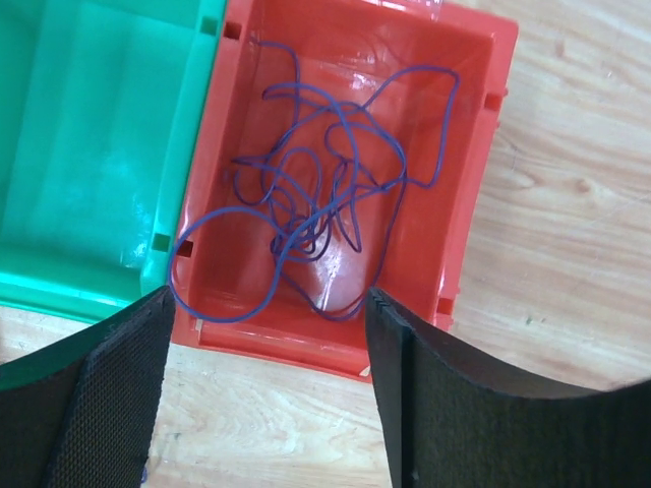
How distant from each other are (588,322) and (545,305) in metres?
0.03

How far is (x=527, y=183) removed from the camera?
27.7 cm

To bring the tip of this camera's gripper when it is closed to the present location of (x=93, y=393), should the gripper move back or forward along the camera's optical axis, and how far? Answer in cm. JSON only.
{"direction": "back", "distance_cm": 6.7}

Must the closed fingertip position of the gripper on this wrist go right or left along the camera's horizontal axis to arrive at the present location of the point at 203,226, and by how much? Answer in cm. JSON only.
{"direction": "left", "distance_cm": 3.2}

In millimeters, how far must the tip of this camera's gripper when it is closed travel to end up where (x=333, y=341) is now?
86

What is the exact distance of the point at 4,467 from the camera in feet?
0.19

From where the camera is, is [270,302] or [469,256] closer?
[270,302]

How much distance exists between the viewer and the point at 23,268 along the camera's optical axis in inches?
8.15

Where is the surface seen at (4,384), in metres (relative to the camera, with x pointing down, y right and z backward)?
(0.022, -0.050, -0.063)

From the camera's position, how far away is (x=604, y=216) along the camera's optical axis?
285mm

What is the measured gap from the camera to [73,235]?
239mm

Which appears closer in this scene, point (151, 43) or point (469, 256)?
point (151, 43)

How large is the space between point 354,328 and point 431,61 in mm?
147

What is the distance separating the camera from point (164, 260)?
17.3cm

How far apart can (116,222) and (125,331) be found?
16.4cm

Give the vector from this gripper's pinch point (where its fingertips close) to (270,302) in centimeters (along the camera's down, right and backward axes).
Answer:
(1.5, -1.4, -10.6)

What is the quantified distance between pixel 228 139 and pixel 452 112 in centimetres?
10.6

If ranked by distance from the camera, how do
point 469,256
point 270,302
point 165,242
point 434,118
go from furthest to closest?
1. point 469,256
2. point 270,302
3. point 434,118
4. point 165,242

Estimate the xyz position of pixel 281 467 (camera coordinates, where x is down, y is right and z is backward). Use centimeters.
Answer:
(13.8, -2.8, -26.9)

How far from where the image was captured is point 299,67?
9.78 inches

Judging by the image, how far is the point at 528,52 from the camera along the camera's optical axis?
0.887 feet

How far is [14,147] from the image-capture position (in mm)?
228

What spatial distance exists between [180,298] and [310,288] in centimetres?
9.6

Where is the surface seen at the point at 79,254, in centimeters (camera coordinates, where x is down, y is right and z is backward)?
(0.6, -14.2, -24.0)

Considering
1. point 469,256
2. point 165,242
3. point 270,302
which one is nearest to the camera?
point 165,242
